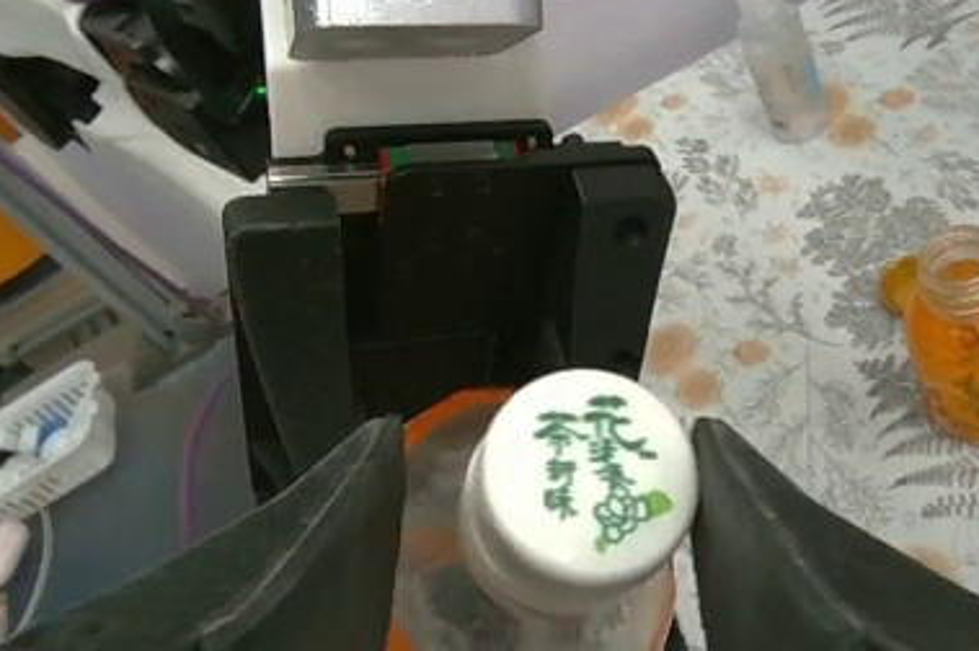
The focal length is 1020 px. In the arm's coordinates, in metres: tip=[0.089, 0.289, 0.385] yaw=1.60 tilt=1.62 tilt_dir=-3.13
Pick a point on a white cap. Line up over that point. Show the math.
White cap: at (582, 481)
Spot straight below the gripper: (546, 441)
Error right in the picture ≈ 0.010 m
Error up in the picture ≈ -0.015 m
Picture right, in the arm's axes = (cos(yaw), sin(yaw)) = (cos(1.60), sin(1.60)) = (-0.029, 1.000)
Picture up, in the arm's axes = (-sin(yaw), cos(yaw)) = (-1.000, -0.029)
Move = error right * picture right + error up * picture up = 0.010 * (-0.029, 1.000) + (-0.015) * (-1.000, -0.029) = (0.015, 0.010) m
Goal = tip + move = (0.089, 0.289) + (0.015, 0.010) = (0.104, 0.299) m
Length of the move = sqrt(0.015^2 + 0.010^2) = 0.018 m
Lined up already (within 0.02 m)? 0.018 < 0.02, so yes
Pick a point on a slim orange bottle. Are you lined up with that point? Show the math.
Slim orange bottle: at (977, 337)
Spot straight below the gripper: (546, 441)
Error right in the picture ≈ 0.082 m
Error up in the picture ≈ 0.215 m
Picture right, in the arm's axes = (cos(yaw), sin(yaw)) = (cos(1.60), sin(1.60)) = (-0.029, 1.000)
Picture up, in the arm's axes = (-sin(yaw), cos(yaw)) = (-1.000, -0.029)
Move = error right * picture right + error up * picture up = 0.082 * (-0.029, 1.000) + 0.215 * (-1.000, -0.029) = (-0.217, 0.076) m
Goal = tip + move = (0.089, 0.289) + (-0.217, 0.076) = (-0.128, 0.365) m
Length of the move = sqrt((-0.217)^2 + 0.076^2) = 0.230 m
Lined up (within 0.02 m)? 0.230 >= 0.02, so no
